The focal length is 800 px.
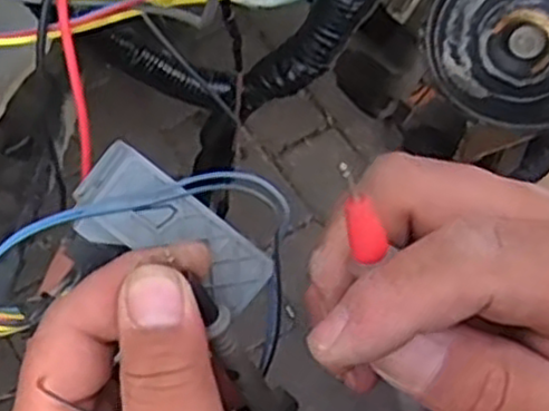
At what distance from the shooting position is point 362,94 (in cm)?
76.2

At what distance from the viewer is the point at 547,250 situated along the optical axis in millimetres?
221

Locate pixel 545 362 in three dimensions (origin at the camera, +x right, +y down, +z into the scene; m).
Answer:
(0.074, 0.045, 0.238)

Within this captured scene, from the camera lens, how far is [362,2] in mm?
341

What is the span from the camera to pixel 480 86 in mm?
332

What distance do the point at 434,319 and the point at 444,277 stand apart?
11mm

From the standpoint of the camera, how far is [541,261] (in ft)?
0.715

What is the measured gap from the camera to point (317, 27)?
0.356 meters

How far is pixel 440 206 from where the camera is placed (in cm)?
23.9

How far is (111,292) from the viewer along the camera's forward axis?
0.789 ft

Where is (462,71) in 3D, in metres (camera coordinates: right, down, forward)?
(0.069, -0.050, 0.332)

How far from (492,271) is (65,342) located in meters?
0.123

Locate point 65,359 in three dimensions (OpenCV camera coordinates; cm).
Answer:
(-6.4, 4.7, 23.3)

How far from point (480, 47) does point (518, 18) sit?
1.7 centimetres

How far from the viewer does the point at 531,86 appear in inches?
12.71
